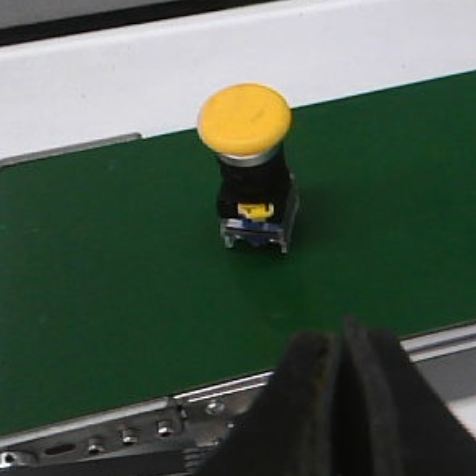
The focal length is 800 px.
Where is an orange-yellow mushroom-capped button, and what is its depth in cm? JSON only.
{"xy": [246, 117], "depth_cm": 30.6}
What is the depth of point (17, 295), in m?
0.360
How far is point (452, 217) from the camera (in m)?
0.376
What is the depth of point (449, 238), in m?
0.368
